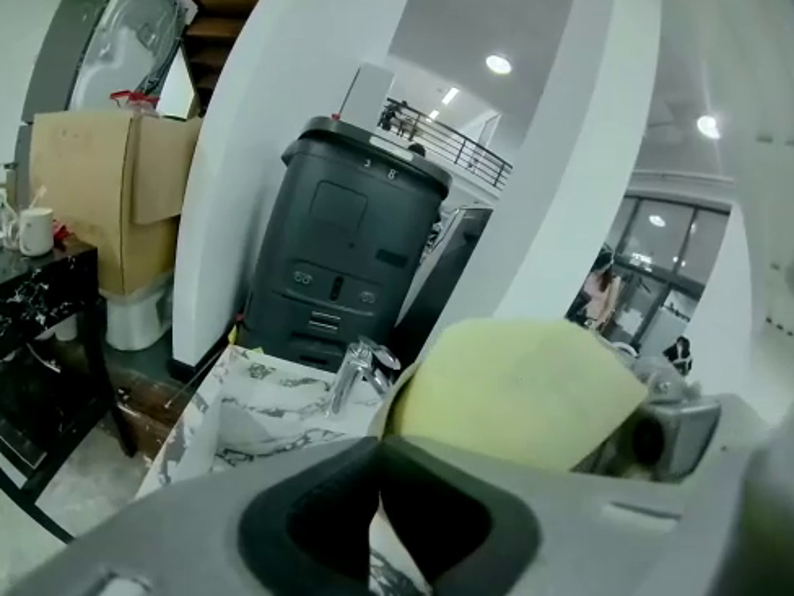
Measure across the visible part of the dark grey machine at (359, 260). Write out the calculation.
True size ≈ 52.1 cm
Endpoints: (269, 223), (411, 281)
Size in pixels = √((411 − 269)² + (281 − 223)²) = 153 px
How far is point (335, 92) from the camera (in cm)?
120.7
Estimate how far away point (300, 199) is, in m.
0.680
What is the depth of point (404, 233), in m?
0.782
